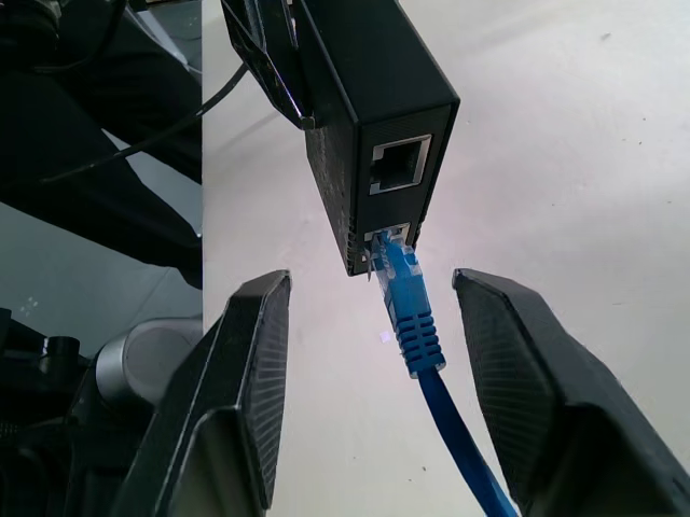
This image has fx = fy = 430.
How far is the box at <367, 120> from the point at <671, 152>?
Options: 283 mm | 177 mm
177 mm
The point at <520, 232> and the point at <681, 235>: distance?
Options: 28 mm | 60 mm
60 mm
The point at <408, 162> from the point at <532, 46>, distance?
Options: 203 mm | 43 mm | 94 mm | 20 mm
203 mm
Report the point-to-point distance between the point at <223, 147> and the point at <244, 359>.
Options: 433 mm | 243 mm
243 mm
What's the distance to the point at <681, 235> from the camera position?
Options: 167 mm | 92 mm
167 mm
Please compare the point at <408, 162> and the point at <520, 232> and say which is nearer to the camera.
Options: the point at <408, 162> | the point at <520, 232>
the point at <408, 162>
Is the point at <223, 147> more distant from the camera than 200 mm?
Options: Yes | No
Yes
